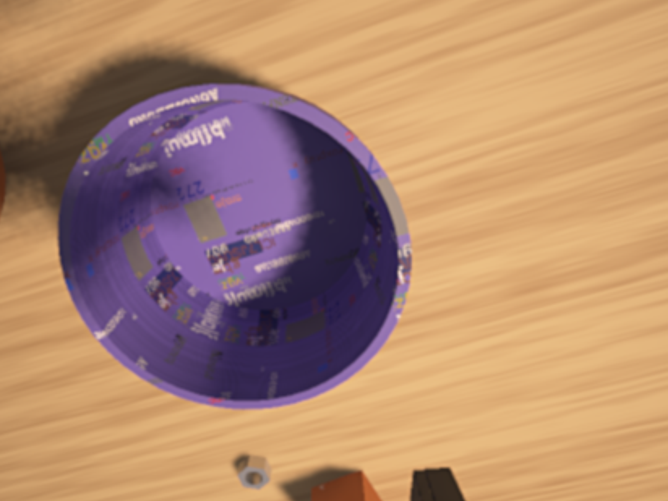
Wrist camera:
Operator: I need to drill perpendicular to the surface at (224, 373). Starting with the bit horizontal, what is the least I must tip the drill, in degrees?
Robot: 2
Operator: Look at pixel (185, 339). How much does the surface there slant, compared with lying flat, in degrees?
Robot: 86
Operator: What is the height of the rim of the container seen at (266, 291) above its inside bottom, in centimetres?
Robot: 6.9
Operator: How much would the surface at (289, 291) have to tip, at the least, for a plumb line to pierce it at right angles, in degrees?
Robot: 0
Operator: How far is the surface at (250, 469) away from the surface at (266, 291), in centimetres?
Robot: 13.0
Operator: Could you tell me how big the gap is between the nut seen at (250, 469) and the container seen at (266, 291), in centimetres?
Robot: 10.9
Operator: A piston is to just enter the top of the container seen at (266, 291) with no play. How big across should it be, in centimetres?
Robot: 12.1
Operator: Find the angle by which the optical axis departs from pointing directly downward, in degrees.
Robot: 22
